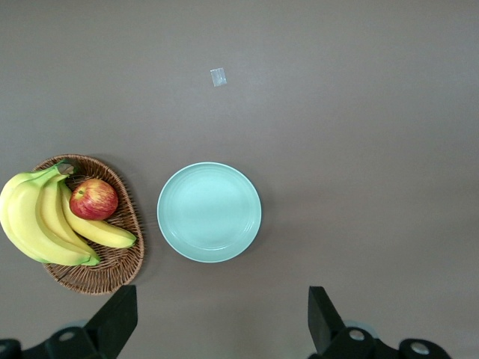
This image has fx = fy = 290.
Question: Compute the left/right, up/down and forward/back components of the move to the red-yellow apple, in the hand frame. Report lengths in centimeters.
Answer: left 24.4, up 0.1, forward 33.1

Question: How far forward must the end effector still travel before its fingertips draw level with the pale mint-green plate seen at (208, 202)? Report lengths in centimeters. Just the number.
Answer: 40.6

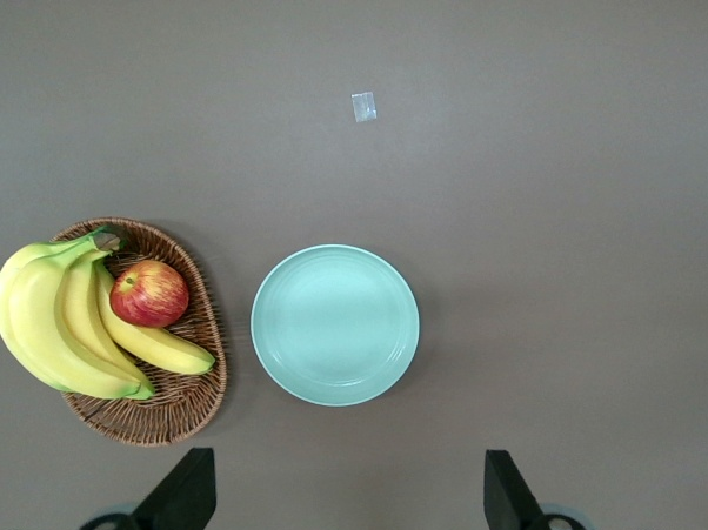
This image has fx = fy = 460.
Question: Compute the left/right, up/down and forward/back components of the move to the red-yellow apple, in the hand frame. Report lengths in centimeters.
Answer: left 23.2, up 2.8, forward 31.6

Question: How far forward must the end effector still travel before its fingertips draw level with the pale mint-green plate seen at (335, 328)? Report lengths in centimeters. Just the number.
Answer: 39.4

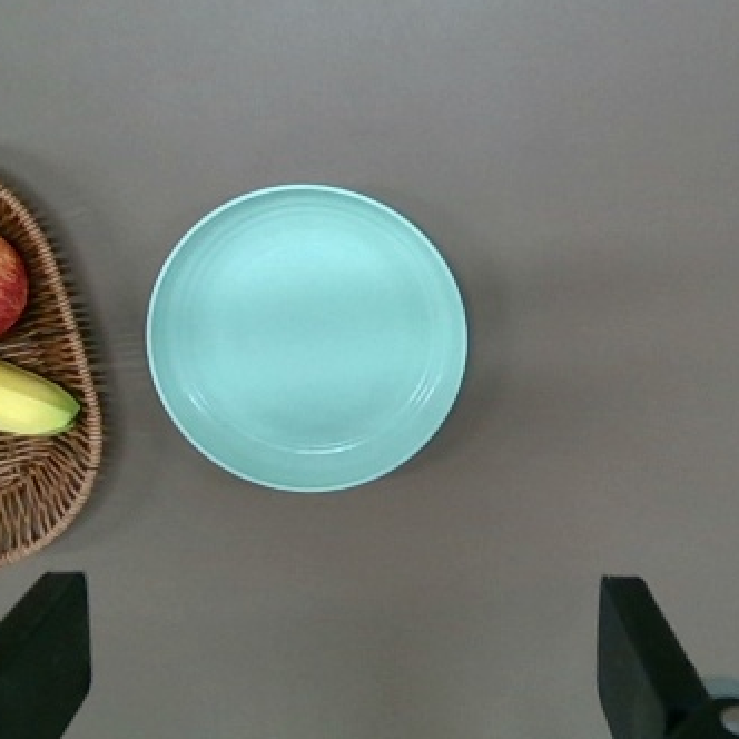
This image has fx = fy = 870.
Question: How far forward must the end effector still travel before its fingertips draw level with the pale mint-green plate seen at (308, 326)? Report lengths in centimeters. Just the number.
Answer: 39.0

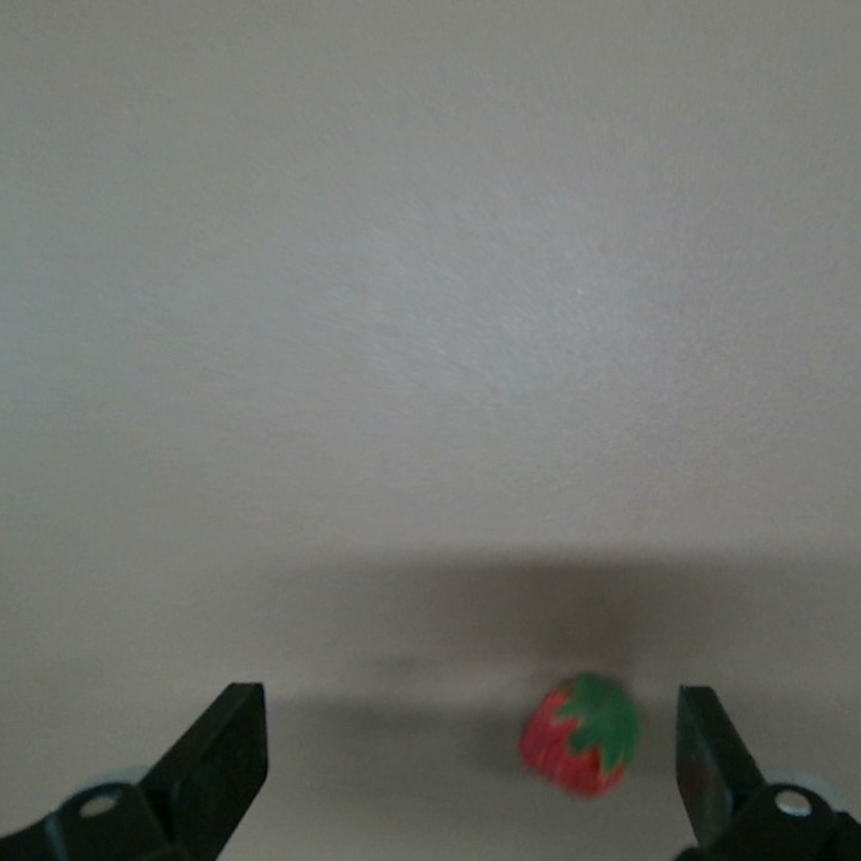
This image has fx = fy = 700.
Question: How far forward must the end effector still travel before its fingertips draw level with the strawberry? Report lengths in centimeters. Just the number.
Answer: 3.2

